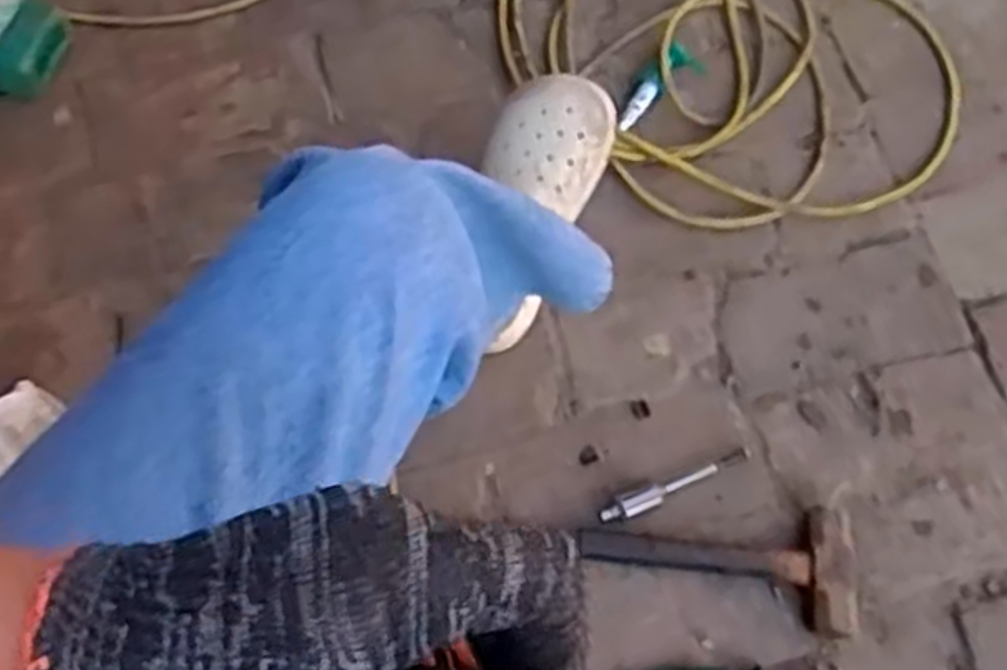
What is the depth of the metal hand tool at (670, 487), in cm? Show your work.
Edge pixels: (598, 514), (741, 461)
Real size across the view ≈ 13.2 cm
Size in the image = sqrt((741 - 598)^2 + (514 - 461)^2) = 153 px
Focal length ≈ 1090 px
Depth = focal length * real size / size in the image = 1090 * 13.2 / 153 = 94.0 cm
